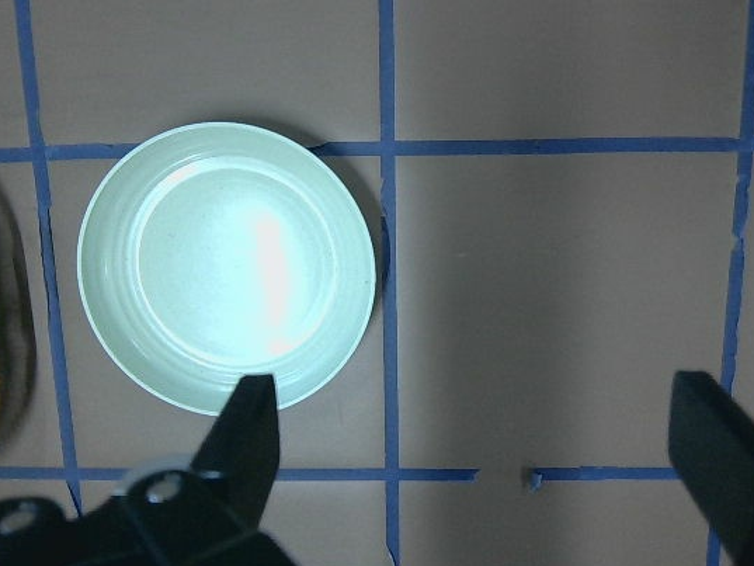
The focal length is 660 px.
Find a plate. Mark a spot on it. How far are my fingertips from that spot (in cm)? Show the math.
Where the fingertips would meet: pixel (472, 392), depth ≈ 15.9 cm
Plate: pixel (225, 249), depth ≈ 44.7 cm
Forward = object depth - fingertip depth = 44.7 - 15.9 = 28.8 cm
Right of the fingertips ≈ -14.7 cm
Down from the fingertips ≈ -2.7 cm
Distance = sqrt(forward^2 + right^2 + down^2) = sqrt(28.8^2 + (-14.7)^2 + (-2.7)^2) = 32.4 cm
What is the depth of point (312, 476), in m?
0.48
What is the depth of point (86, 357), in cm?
46.8
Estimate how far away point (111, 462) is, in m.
0.48
